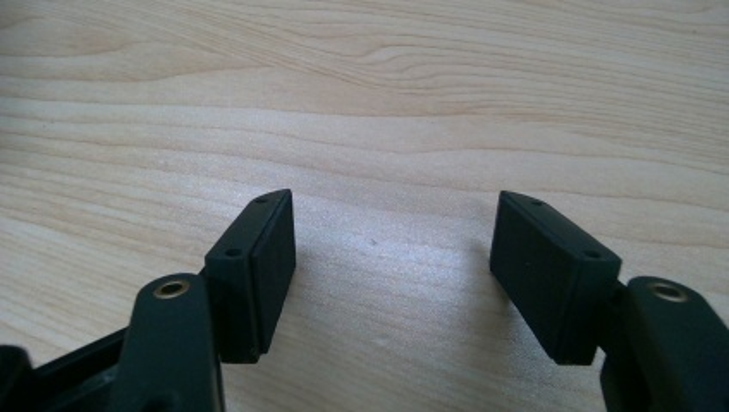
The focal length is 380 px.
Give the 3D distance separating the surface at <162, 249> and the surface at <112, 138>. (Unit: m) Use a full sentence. distance from the surface at <162, 249> to the surface at <112, 138> is roughly 0.050 m
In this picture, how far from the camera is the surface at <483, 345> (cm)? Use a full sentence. The surface at <483, 345> lies at roughly 9.6 cm from the camera.
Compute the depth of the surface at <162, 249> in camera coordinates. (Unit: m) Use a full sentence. The z-distance from the camera to the surface at <162, 249> is 0.108 m.
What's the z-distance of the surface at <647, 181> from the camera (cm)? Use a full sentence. Relative to the camera, the surface at <647, 181> sits at a depth of 12.0 cm.
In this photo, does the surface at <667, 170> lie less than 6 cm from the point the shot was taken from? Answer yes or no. No.
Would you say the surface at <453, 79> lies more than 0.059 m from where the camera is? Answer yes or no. Yes.
